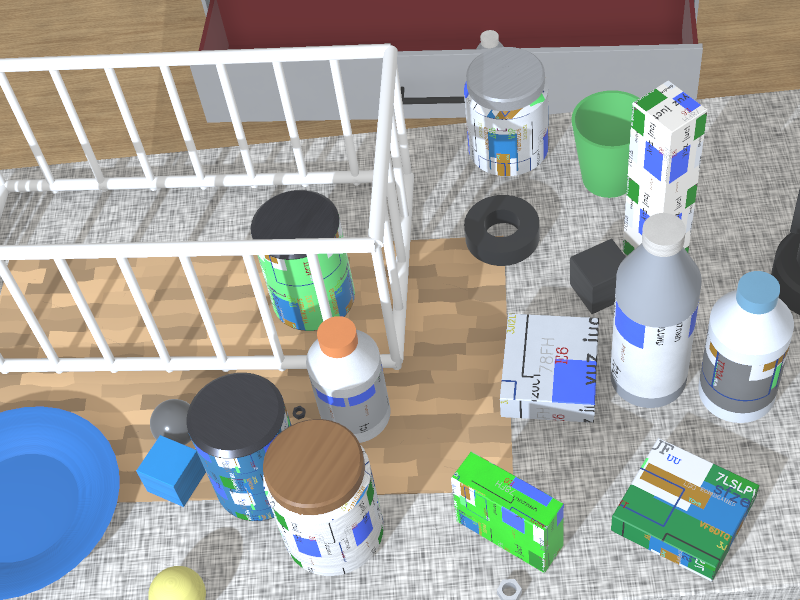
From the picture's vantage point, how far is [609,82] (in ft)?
6.862

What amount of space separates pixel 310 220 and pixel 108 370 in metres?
0.227

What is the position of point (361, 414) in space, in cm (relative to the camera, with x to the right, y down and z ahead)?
(-3.1, 9.1, 101.7)

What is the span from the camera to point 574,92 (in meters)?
2.115

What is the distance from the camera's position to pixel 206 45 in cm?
219.3

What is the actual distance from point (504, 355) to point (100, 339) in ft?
1.110

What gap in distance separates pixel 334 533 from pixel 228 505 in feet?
0.394

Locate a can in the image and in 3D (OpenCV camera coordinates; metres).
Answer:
[237, 438], at (-0.119, 0.101, 0.935)

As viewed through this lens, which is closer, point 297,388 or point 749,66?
point 297,388

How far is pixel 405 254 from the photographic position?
113.7 centimetres

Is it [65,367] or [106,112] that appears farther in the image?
[106,112]

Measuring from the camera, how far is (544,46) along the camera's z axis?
2.262 m

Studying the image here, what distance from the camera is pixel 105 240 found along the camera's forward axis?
1209mm

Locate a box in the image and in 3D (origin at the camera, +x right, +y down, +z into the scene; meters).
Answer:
[550, 368], at (0.122, 0.056, 1.040)

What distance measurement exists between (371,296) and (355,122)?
4.374 ft

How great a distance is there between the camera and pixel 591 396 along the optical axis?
3.350 ft

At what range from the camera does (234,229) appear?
3.943 ft

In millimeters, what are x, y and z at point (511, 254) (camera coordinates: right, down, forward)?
(99, -40, 1132)

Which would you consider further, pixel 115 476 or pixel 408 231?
pixel 408 231
